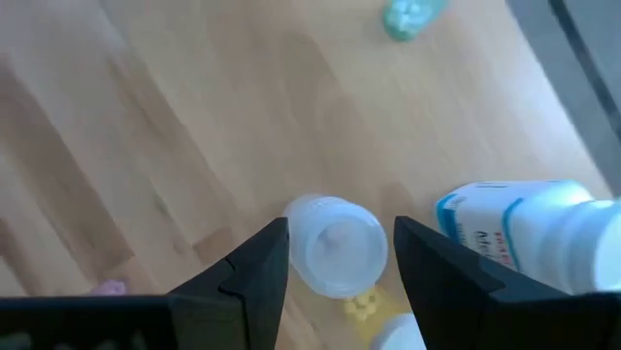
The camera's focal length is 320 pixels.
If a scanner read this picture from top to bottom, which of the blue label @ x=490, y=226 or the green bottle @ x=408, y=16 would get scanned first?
The green bottle.
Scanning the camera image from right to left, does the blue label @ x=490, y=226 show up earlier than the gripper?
Yes.
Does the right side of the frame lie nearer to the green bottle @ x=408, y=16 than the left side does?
Yes.
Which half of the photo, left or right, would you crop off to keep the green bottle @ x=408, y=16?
Left.
